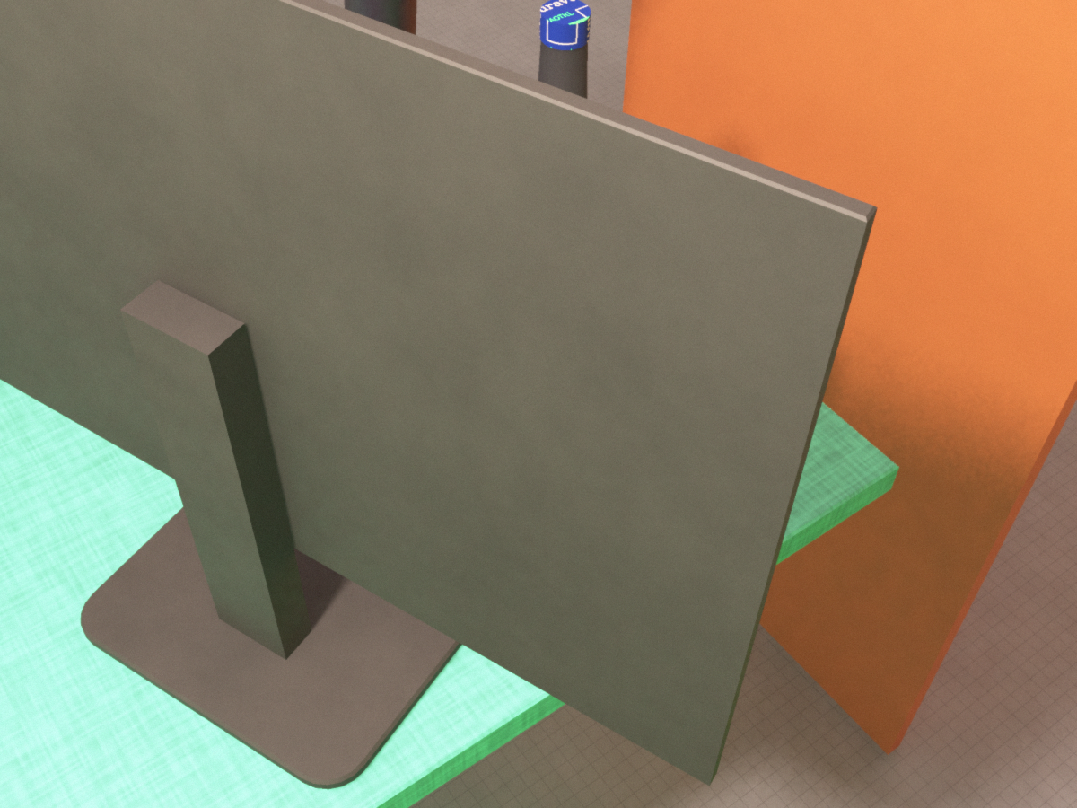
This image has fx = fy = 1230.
Seen from the camera, the monitor at (410, 367) lies at a depth of 52.5 cm.
Seen from the camera, the spot at (124, 379) lies at a depth of 69.2 cm.
Seen from the camera, the spot at (589, 121) lies at a depth of 38.2 cm.
Seen from the camera, the spot at (273, 307) lies at a depth of 55.5 cm.
Seen from the camera, the spot at (993, 759) lies at a depth of 147.2 cm.
Seen from the camera, the spot at (895, 470) lies at a depth of 89.0 cm.
As far as I can tell, the spot at (249, 329) is 57.9 cm from the camera.
